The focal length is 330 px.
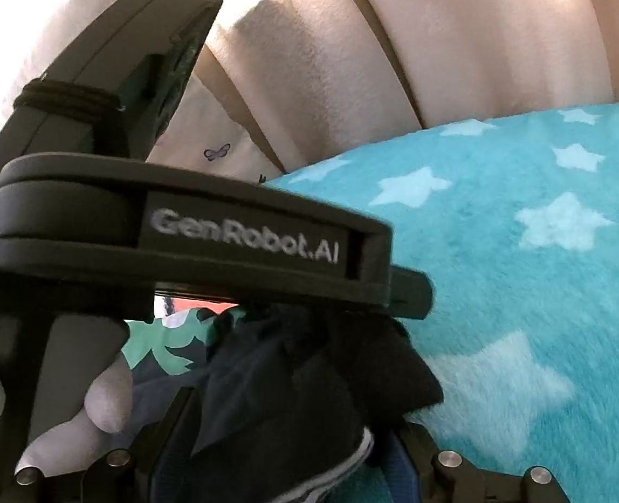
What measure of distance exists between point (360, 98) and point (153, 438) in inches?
13.51

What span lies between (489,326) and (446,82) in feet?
0.94

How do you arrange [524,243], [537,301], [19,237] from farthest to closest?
[524,243]
[537,301]
[19,237]

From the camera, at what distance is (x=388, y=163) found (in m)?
0.28

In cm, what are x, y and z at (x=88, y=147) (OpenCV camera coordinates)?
(-4.5, -2.4, 5.6)

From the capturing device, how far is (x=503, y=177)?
202 millimetres

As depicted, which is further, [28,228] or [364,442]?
[364,442]

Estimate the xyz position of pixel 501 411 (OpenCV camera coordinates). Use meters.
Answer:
(0.068, 0.051, 0.091)

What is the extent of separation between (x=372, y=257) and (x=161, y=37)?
7.3 cm

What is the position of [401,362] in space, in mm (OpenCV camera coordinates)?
(28, 32, 92)

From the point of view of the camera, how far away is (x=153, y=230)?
44 mm

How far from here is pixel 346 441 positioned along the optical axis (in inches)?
3.13

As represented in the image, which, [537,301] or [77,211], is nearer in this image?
[77,211]

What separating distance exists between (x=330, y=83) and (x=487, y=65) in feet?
0.58

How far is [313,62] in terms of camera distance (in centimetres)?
30.2

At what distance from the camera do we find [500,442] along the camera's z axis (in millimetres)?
82

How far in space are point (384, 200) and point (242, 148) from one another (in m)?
0.18

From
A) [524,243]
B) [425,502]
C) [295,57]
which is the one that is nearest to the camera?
[425,502]

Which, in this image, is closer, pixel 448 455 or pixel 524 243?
pixel 448 455

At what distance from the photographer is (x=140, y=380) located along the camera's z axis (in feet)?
0.57

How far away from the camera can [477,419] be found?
93mm

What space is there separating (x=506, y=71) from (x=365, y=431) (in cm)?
38.8

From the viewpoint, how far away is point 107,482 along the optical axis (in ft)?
0.17
